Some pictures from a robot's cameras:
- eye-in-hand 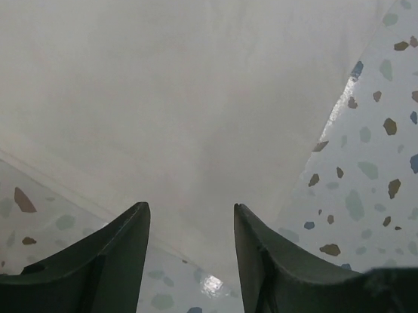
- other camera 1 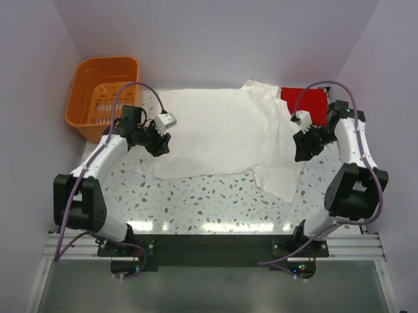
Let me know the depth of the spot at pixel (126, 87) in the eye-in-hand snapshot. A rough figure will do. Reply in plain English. Roughly 10 inches from the viewpoint.
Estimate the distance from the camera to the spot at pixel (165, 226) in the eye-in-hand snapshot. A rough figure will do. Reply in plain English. I'd say 10 inches.
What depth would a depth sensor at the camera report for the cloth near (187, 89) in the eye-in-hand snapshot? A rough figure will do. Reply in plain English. Estimated at 10 inches.
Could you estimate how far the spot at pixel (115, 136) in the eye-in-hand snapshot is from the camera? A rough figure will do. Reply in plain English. The camera is 10 inches from the spot at pixel (115, 136) in the eye-in-hand snapshot.
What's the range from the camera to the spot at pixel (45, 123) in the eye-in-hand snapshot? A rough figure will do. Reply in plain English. Around 10 inches.
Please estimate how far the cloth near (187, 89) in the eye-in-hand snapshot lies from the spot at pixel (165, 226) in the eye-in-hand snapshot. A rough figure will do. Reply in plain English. Approximately 5 inches.
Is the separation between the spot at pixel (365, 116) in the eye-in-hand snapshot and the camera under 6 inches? no
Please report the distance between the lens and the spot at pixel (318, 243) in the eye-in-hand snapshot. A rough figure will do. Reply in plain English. About 11 inches from the camera.
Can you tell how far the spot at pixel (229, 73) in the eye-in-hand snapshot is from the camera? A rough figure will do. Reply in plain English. Close to 10 inches.
